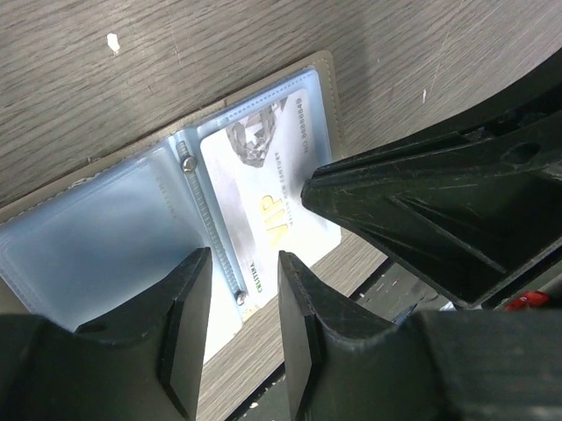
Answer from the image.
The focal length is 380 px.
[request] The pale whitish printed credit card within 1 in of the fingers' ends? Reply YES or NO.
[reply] NO.
